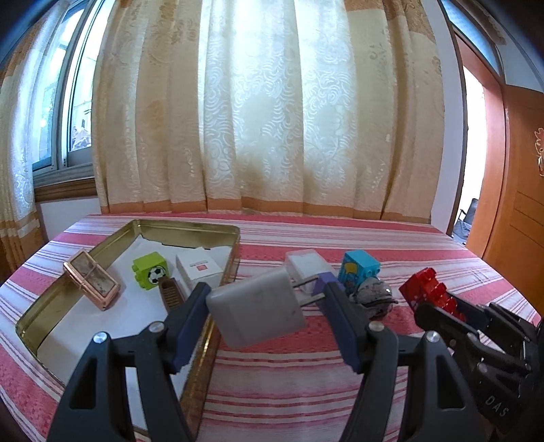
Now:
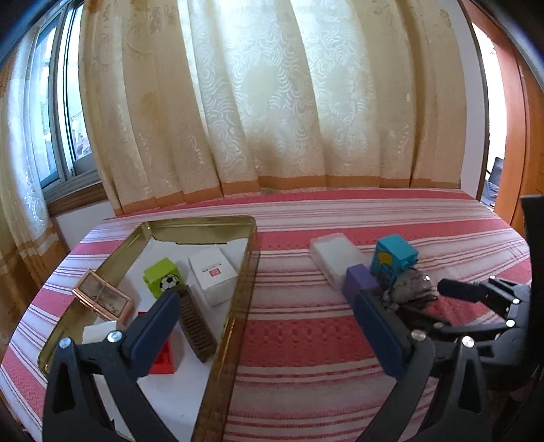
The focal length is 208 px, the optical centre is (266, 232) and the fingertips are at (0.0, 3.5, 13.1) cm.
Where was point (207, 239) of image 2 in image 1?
[192, 243]
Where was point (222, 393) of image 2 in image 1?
[203, 374]
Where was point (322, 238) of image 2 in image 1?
[296, 252]
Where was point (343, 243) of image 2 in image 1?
[315, 257]
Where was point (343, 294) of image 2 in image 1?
[313, 298]
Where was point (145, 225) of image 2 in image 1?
[136, 222]
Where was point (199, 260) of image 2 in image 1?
[187, 257]
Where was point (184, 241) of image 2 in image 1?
[170, 242]
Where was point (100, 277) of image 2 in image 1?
[92, 258]
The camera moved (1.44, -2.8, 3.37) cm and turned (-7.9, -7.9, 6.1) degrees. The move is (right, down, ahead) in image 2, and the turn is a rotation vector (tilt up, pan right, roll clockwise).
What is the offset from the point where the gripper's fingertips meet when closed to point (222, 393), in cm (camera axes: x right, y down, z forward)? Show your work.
In image 1: (203, 374)
Lens distortion: too large to triangulate
Depth: about 11.2 cm
Right of the camera: about -3.1 cm
Down from the camera: about 11.4 cm
From the fingertips = (right, down, depth) - fingertips = (-3.1, 11.4, 11.2) - (0.0, 3.5, 13.1) = (-3.1, 7.9, -1.9) cm
Would the fingertips close on that exact spot? no
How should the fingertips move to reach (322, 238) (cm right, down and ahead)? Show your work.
In image 1: (296, 252)
Lens distortion: small
Corrected for the turn = (296, 252) rotated by (7.9, 7.9, -6.1) degrees = (326, 218)
Parallax in y = 218 - 238 = -20 px
Pixels from centre = 218 - 232 = -14 px
Depth = (focal length * move down - pixels from centre * move ahead) / parallax = (208 * (-2.8) - (-14) * 3.37) / (-20) = (-582.4 - (-47.18)) / (-20) = -535.22 / (-20) = 26.8 cm
Right of the camera: about 7.4 cm
Down from the camera: about 0.7 cm
From the fingertips = (right, down, depth) - fingertips = (7.4, 0.7, 26.8) - (0.0, 3.5, 13.1) = (7.4, -2.8, 13.7) cm
Would the fingertips close on that exact spot? no
